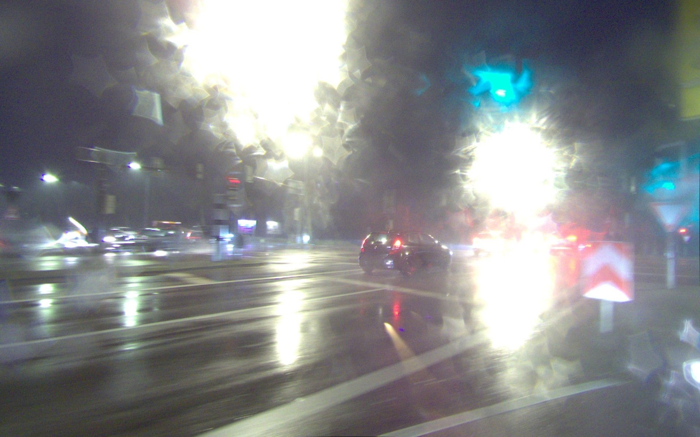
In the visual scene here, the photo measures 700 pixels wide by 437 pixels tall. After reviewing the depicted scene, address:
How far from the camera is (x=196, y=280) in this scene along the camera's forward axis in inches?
365

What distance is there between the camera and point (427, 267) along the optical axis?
41.5 feet

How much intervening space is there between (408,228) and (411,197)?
4.85 ft

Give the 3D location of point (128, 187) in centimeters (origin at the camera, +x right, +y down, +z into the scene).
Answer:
(-4137, -592, 6612)

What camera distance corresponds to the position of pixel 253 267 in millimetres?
12678

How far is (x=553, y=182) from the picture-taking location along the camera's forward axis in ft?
17.3

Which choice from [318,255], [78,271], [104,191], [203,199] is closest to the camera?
[78,271]

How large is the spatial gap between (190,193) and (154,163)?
111 ft

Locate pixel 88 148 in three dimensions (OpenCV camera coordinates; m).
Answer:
(-16.27, -4.34, 22.15)

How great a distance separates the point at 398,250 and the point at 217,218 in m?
7.27

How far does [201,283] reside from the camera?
874 cm

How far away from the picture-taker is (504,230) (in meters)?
40.0

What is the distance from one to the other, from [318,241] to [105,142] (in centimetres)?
2555

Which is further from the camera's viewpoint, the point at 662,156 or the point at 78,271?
the point at 78,271

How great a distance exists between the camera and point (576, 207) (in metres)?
5.22

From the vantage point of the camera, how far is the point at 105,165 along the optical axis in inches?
889

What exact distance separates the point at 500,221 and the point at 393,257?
32.0 metres

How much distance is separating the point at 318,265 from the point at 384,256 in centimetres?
363

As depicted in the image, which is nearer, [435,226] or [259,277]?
[259,277]

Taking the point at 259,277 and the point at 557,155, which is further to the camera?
the point at 259,277

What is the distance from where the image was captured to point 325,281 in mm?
9295

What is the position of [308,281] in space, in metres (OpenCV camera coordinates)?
(-1.15, 1.51, 9.40)

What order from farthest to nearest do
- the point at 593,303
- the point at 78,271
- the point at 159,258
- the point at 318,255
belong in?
the point at 318,255, the point at 159,258, the point at 78,271, the point at 593,303
